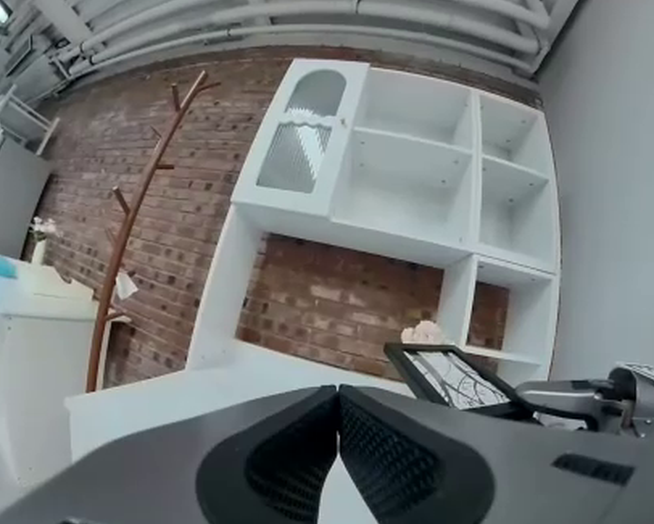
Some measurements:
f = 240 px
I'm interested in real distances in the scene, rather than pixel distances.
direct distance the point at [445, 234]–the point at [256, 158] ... 69.4 centimeters
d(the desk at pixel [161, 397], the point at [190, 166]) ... 112.8 centimeters
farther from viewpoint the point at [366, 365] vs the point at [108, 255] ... The point at [108, 255]
